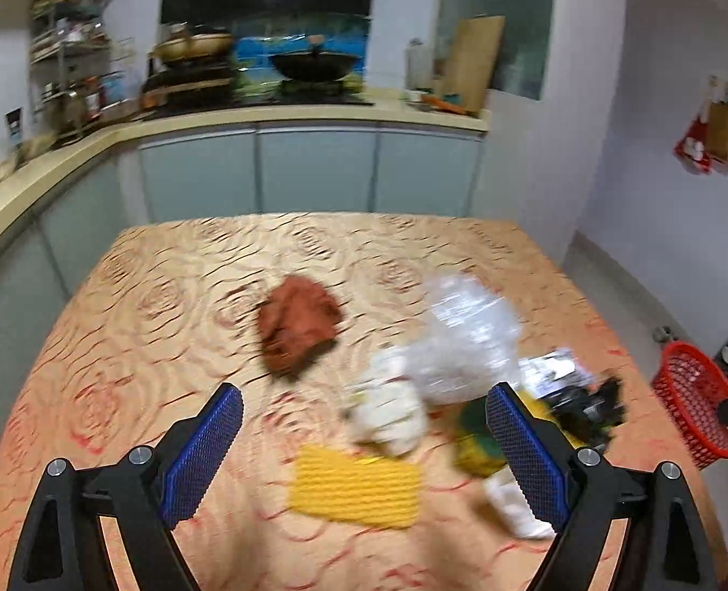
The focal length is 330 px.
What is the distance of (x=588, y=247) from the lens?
2.030 metres

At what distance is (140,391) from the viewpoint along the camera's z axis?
21.8 cm

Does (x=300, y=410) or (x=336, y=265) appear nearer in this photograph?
(x=300, y=410)

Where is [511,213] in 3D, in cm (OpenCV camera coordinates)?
(46.8, -26.2, 96.6)

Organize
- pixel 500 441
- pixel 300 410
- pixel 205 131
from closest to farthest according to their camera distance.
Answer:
pixel 500 441
pixel 300 410
pixel 205 131

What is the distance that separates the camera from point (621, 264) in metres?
1.770

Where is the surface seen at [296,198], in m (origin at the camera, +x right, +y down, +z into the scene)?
(-0.208, -0.301, 0.988)

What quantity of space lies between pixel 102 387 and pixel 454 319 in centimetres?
28.2

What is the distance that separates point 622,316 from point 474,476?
188.8 cm

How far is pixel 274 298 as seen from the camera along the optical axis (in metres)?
0.248

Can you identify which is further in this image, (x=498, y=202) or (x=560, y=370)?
(x=498, y=202)

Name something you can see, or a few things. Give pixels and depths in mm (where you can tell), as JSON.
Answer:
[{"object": "black bag", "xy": [587, 408], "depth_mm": 172}, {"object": "yellow foam net", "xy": [357, 486]}, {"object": "kitchen counter", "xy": [92, 145]}, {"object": "brown crumpled paper", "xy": [300, 326], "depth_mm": 243}, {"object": "rose-patterned table", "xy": [146, 318], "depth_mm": 283}, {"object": "clear plastic bag", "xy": [463, 337]}]

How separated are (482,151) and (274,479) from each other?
1.158 metres

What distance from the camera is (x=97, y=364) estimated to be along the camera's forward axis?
229mm

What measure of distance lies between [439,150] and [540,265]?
72.8 centimetres

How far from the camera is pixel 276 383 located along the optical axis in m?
0.246

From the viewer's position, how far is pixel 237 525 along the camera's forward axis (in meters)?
0.155

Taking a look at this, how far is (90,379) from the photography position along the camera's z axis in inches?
8.45
